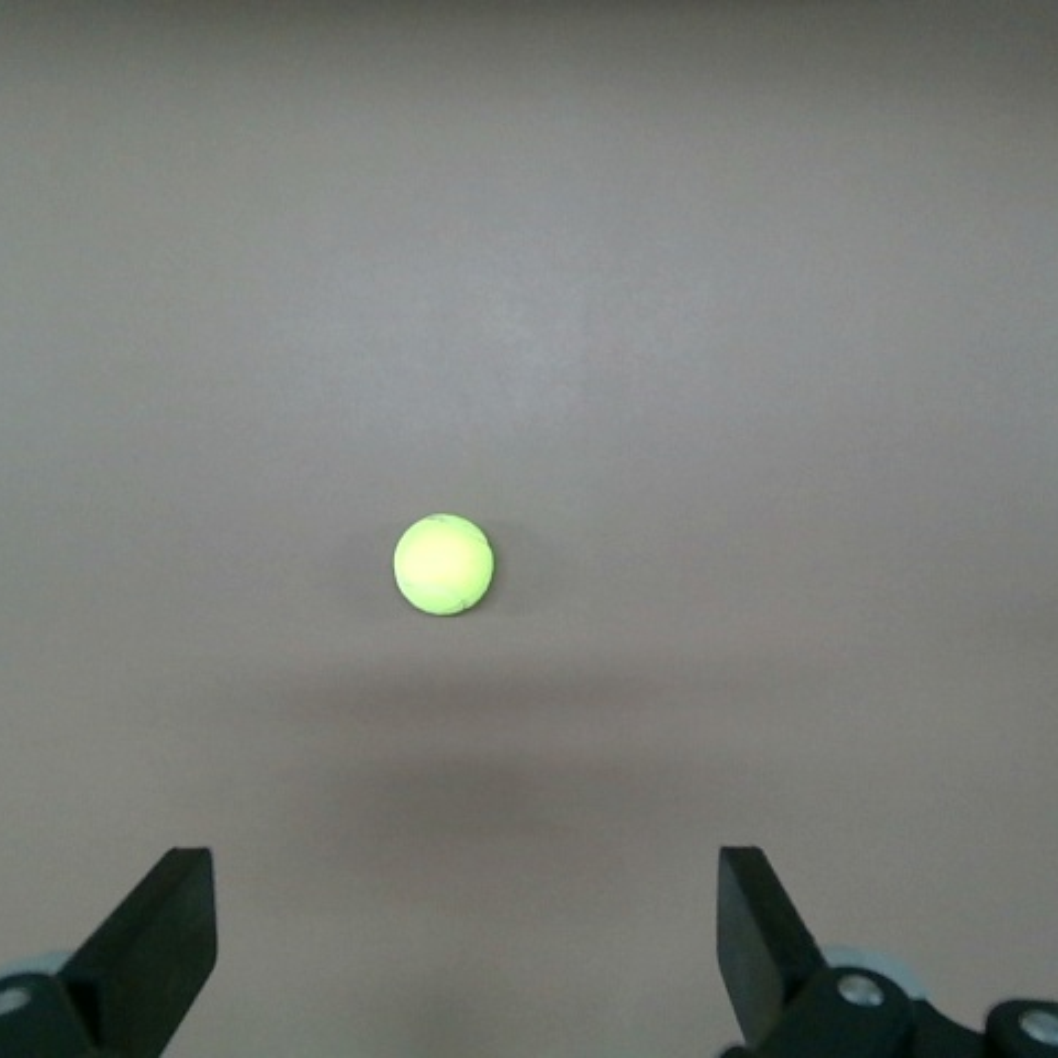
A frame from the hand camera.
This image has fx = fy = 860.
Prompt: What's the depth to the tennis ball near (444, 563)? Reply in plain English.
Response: From the lens, the tennis ball near (444, 563) is about 55.2 centimeters away.

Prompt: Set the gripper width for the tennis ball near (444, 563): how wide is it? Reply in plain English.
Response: The estimated width of the tennis ball near (444, 563) is 6.4 centimeters.

